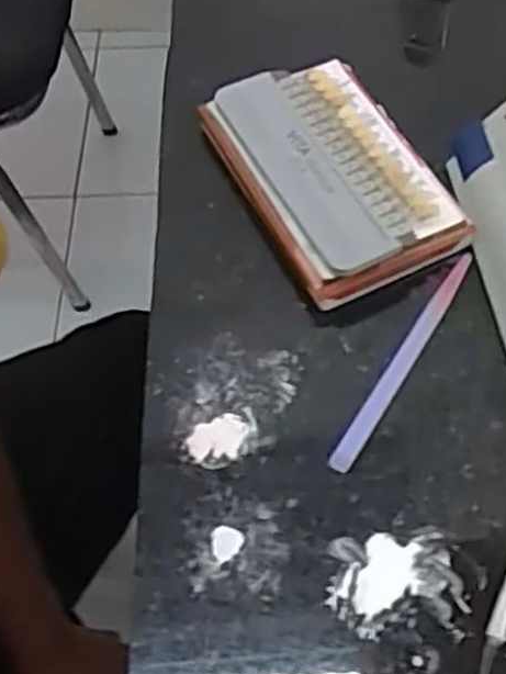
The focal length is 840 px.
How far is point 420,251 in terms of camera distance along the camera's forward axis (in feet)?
1.412

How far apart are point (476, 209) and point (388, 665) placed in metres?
0.237

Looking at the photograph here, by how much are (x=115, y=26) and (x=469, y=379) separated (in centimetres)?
148.3

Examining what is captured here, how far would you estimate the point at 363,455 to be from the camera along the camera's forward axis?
1.280 ft

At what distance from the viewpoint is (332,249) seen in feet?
1.374

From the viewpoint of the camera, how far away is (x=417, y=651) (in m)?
0.344

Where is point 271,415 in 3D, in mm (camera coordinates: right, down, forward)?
(10, 37, 403)

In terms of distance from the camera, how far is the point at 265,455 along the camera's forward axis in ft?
1.288

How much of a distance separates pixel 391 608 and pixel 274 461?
82 mm

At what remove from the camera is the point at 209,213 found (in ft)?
1.550

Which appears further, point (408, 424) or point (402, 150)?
point (402, 150)

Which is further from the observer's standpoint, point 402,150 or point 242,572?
point 402,150

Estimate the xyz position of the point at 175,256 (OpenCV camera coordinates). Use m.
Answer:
(-0.041, -0.044, 0.455)

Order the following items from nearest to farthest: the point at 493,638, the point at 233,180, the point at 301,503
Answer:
the point at 493,638 < the point at 301,503 < the point at 233,180

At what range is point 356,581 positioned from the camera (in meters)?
0.360

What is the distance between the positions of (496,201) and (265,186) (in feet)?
0.412

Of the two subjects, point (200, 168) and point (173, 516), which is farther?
point (200, 168)

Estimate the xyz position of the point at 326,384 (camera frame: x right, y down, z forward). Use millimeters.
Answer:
(36, 23, 411)

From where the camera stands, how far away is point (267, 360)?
0.418 meters

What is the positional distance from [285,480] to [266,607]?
0.181ft

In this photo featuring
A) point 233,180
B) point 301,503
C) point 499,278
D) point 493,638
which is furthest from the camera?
point 233,180

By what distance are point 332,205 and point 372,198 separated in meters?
0.023

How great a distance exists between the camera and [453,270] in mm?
442
